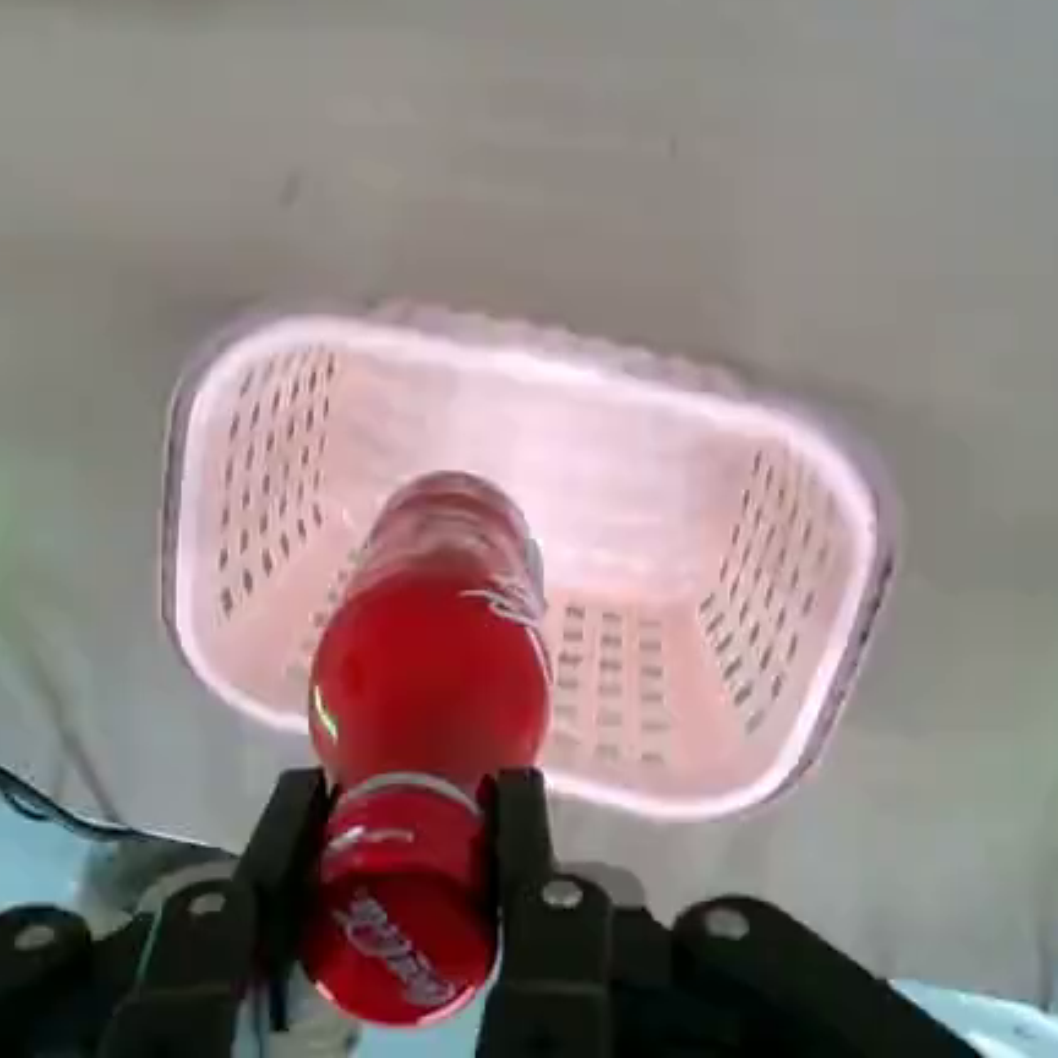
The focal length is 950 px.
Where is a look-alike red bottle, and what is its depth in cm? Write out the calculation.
Pixel: (429, 684)
Opposite edges: (316, 747), (536, 751)
Apparent size = sqrt((536 - 316)**2 + (751 - 747)**2) = 220 px
Actual size ~ 3.9 cm
Depth = focal length * actual size / apparent size = 950 * 3.9 / 220 = 16.8 cm
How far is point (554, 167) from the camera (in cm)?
49.3
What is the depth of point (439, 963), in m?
0.123
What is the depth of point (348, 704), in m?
0.167
